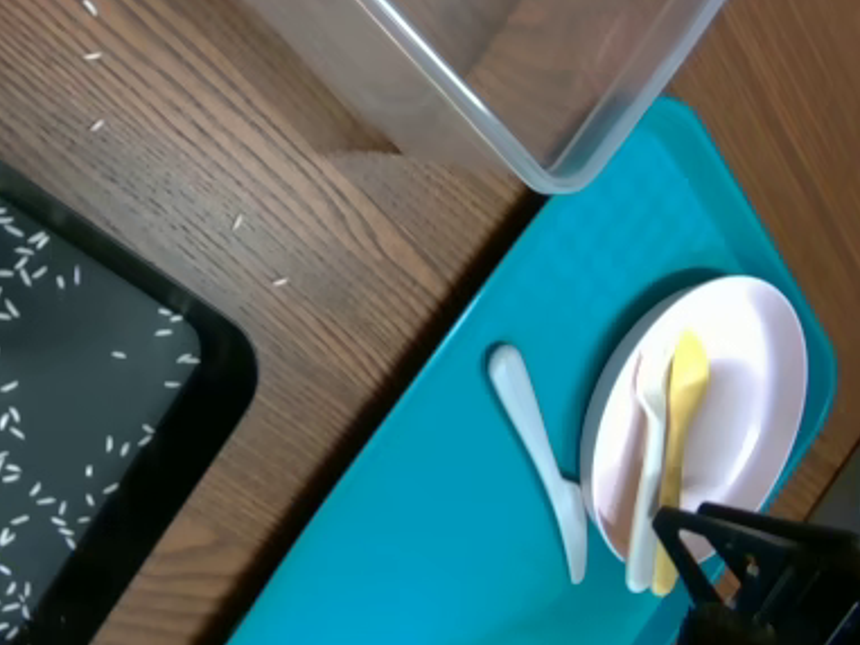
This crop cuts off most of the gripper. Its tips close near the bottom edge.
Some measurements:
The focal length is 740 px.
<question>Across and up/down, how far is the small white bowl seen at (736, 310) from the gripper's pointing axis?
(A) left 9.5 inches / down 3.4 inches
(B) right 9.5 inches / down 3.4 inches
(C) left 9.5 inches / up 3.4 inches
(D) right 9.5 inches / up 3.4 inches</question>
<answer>(B) right 9.5 inches / down 3.4 inches</answer>
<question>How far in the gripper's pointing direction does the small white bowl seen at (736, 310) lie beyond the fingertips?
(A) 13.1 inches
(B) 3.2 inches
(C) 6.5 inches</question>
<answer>(A) 13.1 inches</answer>
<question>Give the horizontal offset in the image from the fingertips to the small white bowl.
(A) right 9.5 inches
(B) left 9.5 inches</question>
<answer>(A) right 9.5 inches</answer>
